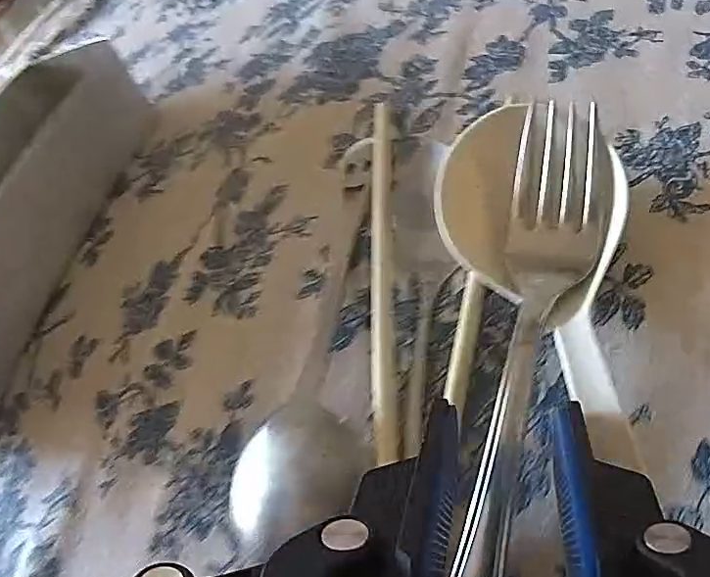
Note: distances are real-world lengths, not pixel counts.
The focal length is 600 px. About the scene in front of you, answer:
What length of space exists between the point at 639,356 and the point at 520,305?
0.114 ft

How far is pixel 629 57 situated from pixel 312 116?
0.14 metres

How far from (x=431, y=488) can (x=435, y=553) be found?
0.01 metres

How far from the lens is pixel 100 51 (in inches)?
11.83

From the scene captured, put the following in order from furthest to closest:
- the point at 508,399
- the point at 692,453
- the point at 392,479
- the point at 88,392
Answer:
the point at 88,392 > the point at 508,399 > the point at 692,453 > the point at 392,479

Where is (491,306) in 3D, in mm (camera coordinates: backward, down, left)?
(-171, 5, -39)

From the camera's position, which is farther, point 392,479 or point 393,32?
point 393,32

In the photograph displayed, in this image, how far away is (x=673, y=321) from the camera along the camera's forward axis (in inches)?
5.73

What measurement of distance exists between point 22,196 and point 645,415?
0.26 metres

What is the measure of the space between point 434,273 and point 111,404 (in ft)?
0.42

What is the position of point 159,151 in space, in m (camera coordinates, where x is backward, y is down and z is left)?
(-0.299, -0.069, 0.105)

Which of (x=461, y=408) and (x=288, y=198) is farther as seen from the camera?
(x=288, y=198)

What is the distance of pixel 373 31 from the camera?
0.29 meters

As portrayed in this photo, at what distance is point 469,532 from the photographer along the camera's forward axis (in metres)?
0.13

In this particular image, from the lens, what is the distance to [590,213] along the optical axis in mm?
156

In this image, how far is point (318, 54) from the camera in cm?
29.2

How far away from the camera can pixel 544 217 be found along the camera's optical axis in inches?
6.34

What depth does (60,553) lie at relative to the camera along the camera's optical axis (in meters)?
0.18

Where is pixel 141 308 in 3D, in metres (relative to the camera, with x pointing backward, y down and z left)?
(-0.233, 0.008, 0.087)

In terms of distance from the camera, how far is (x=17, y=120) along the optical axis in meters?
0.34

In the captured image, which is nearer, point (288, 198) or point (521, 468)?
point (521, 468)

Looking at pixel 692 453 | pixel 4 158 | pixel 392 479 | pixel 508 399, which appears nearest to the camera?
pixel 392 479

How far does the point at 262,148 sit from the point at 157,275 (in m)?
0.07
